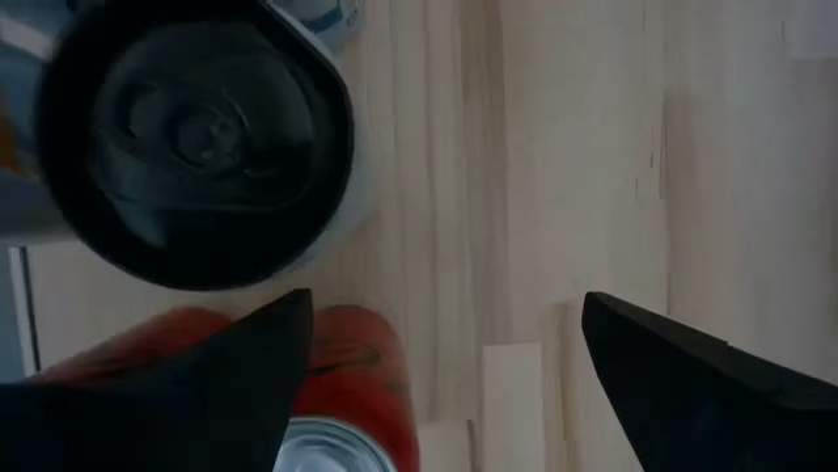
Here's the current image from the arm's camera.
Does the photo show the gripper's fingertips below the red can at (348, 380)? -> No.
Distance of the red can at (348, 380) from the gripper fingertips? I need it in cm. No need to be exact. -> It measures 4 cm.
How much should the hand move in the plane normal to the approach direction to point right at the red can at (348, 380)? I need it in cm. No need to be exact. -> Move the gripper 3 cm left and 3 cm down.
